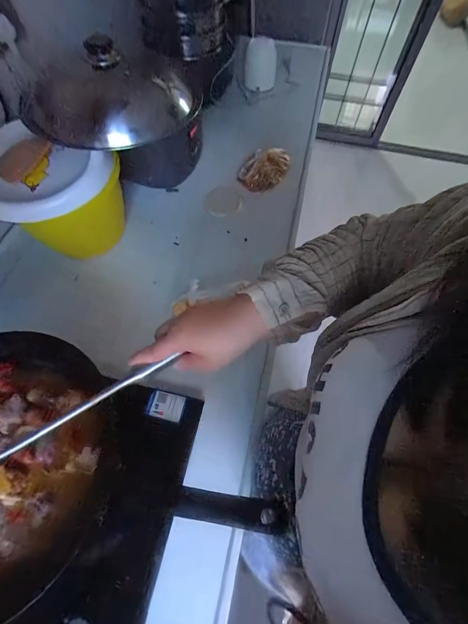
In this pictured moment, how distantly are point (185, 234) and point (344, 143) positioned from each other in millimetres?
1922

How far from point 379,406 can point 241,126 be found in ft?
4.019

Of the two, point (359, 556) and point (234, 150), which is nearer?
point (359, 556)

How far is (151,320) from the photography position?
0.888m

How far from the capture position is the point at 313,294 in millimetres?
317

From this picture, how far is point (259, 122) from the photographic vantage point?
1189 mm

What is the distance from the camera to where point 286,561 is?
1.160 ft

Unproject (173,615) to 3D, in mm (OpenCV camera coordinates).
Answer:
(-84, 420, 424)

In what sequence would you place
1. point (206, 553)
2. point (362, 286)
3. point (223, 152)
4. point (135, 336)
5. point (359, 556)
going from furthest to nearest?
point (223, 152) → point (135, 336) → point (206, 553) → point (362, 286) → point (359, 556)

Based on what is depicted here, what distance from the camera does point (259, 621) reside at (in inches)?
15.33

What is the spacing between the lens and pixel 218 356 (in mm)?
312

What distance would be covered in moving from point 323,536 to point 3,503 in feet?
1.300

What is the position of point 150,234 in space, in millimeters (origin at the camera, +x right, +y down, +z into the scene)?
(-218, -204, 802)

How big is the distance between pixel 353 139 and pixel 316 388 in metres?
2.508

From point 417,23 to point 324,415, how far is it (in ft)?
8.844

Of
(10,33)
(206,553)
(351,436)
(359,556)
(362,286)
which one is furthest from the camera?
(10,33)

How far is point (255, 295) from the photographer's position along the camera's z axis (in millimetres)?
307

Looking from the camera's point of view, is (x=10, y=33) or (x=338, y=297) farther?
(x=10, y=33)

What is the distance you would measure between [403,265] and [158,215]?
2.066ft

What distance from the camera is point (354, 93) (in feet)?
6.985

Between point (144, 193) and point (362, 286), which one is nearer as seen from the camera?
point (362, 286)

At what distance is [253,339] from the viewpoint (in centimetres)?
31.2

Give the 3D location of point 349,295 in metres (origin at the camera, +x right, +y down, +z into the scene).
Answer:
(0.125, -0.018, 0.330)
